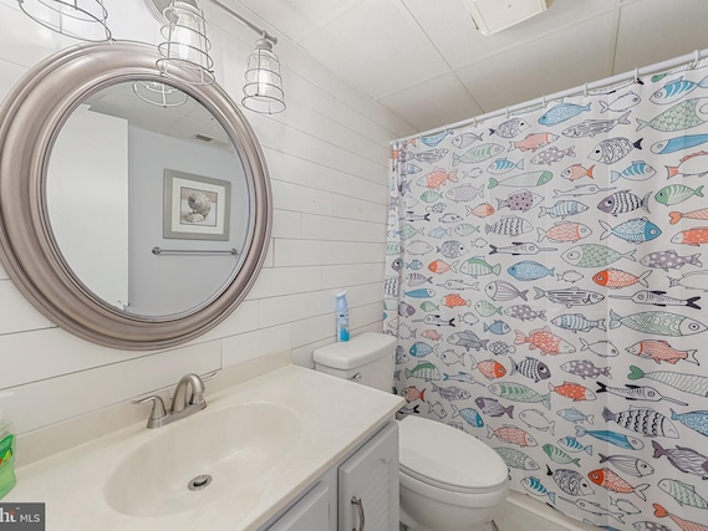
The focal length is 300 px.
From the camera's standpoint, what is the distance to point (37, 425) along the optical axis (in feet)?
2.26

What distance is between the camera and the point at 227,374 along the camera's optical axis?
1037 millimetres

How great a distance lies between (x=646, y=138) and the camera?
3.69 ft

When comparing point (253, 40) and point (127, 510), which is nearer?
point (127, 510)

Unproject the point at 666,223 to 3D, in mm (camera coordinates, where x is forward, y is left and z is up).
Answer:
(1088, -1145, 155)

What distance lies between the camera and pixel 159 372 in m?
0.88

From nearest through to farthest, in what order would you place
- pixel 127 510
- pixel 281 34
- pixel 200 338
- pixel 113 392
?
1. pixel 127 510
2. pixel 113 392
3. pixel 200 338
4. pixel 281 34

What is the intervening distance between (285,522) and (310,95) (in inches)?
58.2

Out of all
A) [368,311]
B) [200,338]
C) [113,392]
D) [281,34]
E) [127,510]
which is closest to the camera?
[127,510]

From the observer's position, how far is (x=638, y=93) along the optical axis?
44.6 inches

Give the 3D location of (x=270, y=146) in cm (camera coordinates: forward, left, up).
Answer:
(118, 32, 47)

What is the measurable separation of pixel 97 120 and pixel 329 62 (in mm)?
1000

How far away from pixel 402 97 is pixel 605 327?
149cm

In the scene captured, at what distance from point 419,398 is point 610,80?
174 centimetres

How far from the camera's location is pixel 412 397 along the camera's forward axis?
1771mm

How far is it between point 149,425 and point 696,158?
1932 millimetres

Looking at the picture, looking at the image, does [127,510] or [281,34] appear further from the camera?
[281,34]

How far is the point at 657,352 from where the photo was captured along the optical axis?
1101 mm

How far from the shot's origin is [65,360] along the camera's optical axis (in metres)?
0.72

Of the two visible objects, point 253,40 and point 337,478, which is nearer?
point 337,478

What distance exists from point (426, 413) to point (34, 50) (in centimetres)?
203

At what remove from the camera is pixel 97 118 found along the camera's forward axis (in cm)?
77

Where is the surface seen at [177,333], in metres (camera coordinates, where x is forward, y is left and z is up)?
(0.89, 0.52, -0.20)
